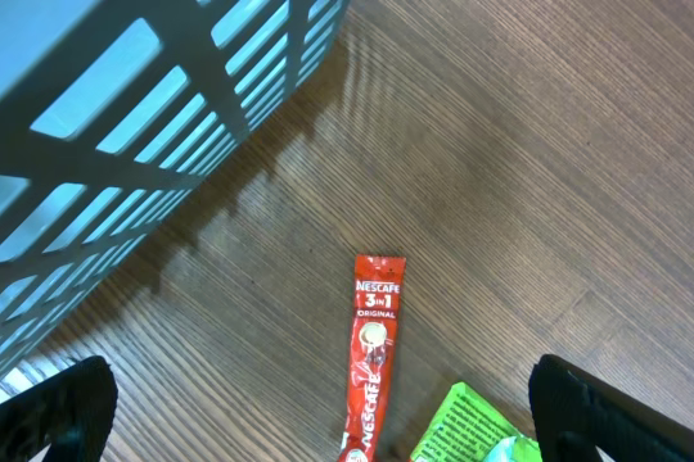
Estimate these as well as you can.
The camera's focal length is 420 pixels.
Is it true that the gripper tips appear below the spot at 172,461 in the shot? No.
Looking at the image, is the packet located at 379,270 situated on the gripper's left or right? Right.
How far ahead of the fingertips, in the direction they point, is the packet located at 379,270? About 0.175 m.
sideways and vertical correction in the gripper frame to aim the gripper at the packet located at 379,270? Right by 0.037 m; down by 0.077 m.
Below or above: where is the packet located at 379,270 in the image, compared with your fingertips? Above.
